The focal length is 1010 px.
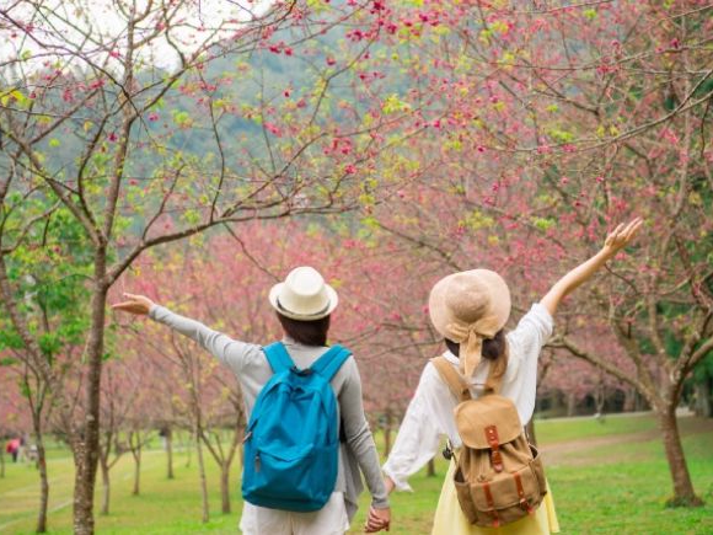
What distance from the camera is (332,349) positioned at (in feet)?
12.6

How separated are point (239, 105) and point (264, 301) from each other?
1218 cm

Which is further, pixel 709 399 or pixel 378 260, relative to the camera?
pixel 709 399

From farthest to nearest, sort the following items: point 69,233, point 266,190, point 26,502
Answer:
1. point 26,502
2. point 69,233
3. point 266,190

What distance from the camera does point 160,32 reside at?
740 centimetres

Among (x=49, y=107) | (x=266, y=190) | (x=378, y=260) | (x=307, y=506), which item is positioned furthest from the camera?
(x=378, y=260)

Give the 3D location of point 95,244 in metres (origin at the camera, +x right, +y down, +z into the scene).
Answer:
(-2.00, -0.18, 7.73)

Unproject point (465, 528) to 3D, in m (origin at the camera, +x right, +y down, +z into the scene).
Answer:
(0.42, 1.00, 3.87)

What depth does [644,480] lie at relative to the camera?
59.5ft

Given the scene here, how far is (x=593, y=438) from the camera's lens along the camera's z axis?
34.2 metres

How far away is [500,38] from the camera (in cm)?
1142

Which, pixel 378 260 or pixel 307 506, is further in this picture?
pixel 378 260

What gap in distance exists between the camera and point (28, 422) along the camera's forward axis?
34361 mm

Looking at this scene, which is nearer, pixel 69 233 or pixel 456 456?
pixel 456 456

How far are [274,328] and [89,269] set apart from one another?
157 inches

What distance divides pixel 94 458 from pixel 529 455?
4.74 meters

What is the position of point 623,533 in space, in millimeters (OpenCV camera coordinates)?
(2674, 2655, 10031)

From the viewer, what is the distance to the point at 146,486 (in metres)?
32.5

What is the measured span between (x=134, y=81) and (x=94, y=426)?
8.73 feet

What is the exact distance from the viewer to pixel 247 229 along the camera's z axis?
24183 mm

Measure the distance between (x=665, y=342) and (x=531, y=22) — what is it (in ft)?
55.3

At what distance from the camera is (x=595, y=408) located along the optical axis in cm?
5166

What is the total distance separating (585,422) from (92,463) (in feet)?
119
